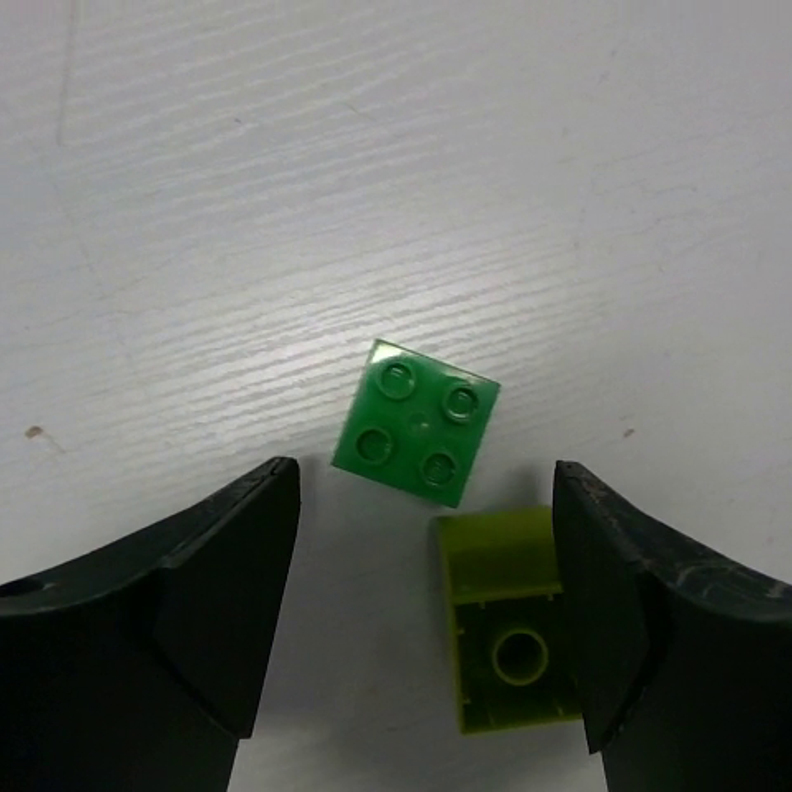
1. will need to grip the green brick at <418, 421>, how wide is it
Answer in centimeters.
It's about 3.1 cm across.
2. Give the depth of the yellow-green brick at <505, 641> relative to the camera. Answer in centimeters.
I'd say 15.2 cm.
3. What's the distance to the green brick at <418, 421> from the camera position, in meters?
It's 0.149 m away.
